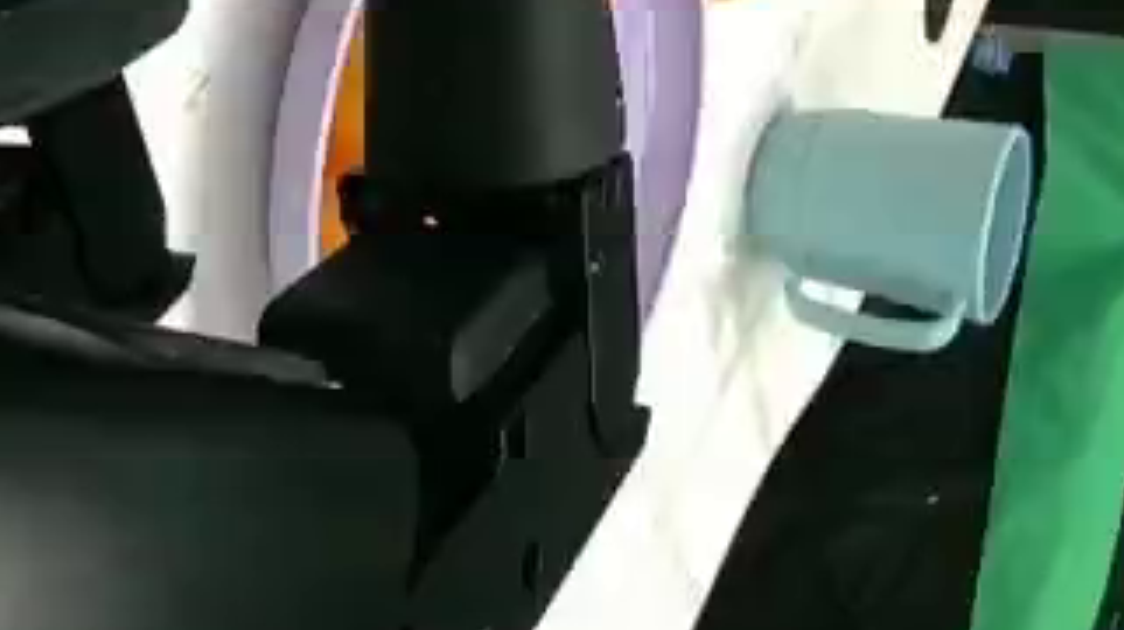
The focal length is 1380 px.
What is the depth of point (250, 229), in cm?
30.1
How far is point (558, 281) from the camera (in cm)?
11.6
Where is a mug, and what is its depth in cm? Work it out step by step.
Position in the image: (891, 208)
Edges: (748, 219), (1020, 243)
Apparent span = sqrt((1020 - 748)^2 + (243 - 219)^2) = 273 px
Actual span: about 10.8 cm
Distance = focal length * actual span / apparent span = 1380 * 10.8 / 273 = 54.6 cm
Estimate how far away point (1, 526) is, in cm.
6.0
